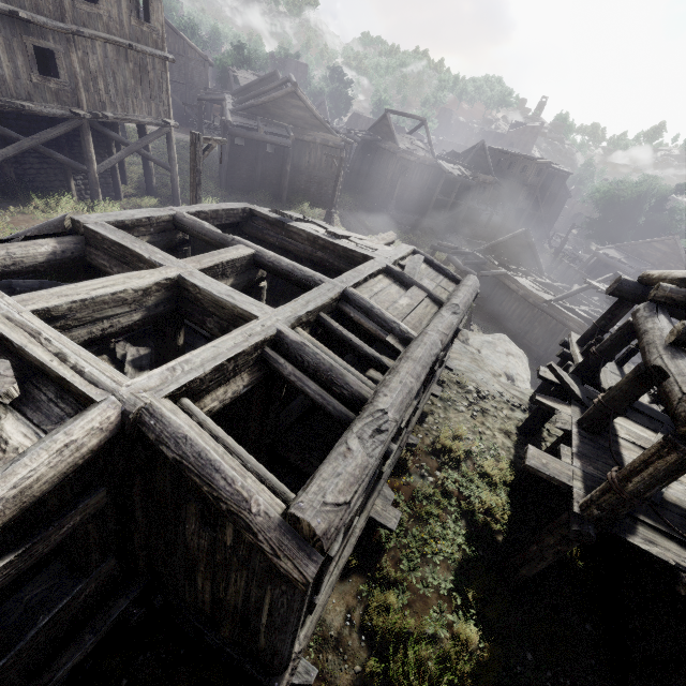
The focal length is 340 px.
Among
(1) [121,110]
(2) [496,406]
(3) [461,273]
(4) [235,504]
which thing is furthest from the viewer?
(3) [461,273]

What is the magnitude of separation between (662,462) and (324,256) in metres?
7.91

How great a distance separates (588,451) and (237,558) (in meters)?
6.37

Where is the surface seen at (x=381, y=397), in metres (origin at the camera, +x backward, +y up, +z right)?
(-4.62, -0.73, 0.51)

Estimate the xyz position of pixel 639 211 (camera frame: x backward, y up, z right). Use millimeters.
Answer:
(-44094, 16880, 38100)

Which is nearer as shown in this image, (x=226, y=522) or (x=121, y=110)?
(x=226, y=522)

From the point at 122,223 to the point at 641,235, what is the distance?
58.9 metres

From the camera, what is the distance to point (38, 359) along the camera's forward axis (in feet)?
11.7

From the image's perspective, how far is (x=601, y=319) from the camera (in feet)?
32.6

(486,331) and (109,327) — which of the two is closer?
(109,327)

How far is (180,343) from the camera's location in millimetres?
6516

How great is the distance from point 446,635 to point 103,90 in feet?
73.1

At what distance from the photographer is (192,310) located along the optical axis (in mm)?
5879

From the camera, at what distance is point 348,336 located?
618cm

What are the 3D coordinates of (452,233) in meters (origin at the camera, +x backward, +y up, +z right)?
(-41.03, 13.14, 13.14)

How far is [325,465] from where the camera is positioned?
357 cm

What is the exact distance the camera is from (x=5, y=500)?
2.68 m

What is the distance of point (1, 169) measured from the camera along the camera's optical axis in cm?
1491

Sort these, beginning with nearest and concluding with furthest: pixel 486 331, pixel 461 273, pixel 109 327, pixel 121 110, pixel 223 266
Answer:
pixel 109 327
pixel 223 266
pixel 121 110
pixel 486 331
pixel 461 273

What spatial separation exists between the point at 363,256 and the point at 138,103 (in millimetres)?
16157

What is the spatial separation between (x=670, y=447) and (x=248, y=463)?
5.11 metres

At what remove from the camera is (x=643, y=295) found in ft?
29.6

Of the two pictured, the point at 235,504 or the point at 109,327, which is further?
the point at 109,327
